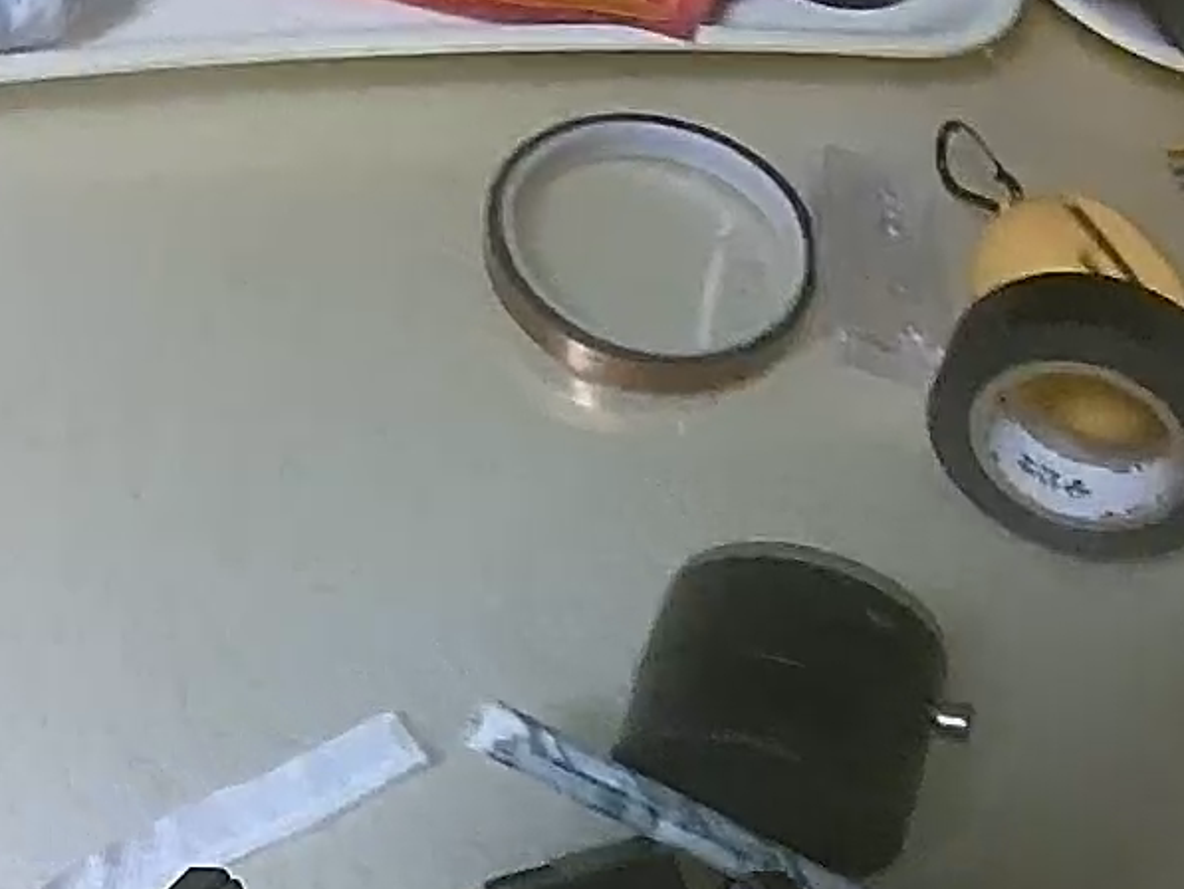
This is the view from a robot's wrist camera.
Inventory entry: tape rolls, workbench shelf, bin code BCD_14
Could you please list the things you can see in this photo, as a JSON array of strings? ["thin copper-brown tape roll", "black tape roll", "yellow-orange rounded object with a dark loop", "clear plastic piece", "dark rounded object with a metal pin", "white tray with a red item", "gripper fingers"]
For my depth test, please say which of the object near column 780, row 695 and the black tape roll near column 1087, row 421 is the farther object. the black tape roll
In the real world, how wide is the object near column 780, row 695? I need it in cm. about 5.7cm
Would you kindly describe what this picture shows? A pale tabletop holds two rolls of tape, a yellow-orange rounded object with a dark loop, a clear plastic piece and a dark rounded object with a metal pin, with a white tray along the top and gripper fingers at the bottom.
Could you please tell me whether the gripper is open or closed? It is slightly open, with a small gap between the fingertips.
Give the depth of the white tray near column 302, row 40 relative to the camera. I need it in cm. about 38.3cm
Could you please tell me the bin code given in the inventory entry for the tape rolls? The bin code is BCD_14.
